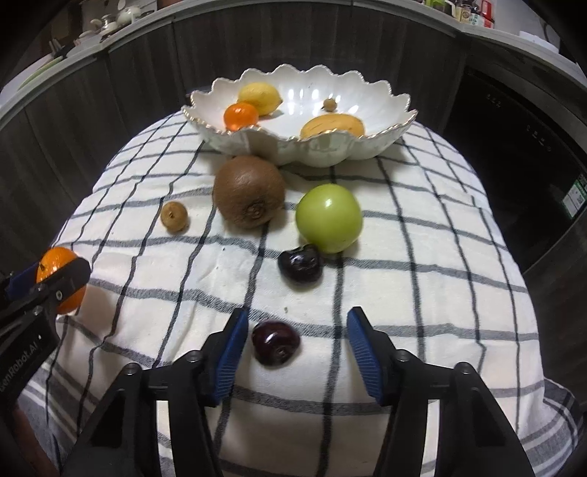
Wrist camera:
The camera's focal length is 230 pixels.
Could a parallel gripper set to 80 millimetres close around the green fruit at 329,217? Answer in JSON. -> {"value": true}
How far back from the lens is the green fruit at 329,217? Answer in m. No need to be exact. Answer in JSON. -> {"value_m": 0.14}
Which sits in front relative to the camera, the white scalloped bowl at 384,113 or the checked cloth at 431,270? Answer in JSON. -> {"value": "checked cloth"}
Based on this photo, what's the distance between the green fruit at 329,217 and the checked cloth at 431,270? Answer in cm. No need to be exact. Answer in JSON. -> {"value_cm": 10}
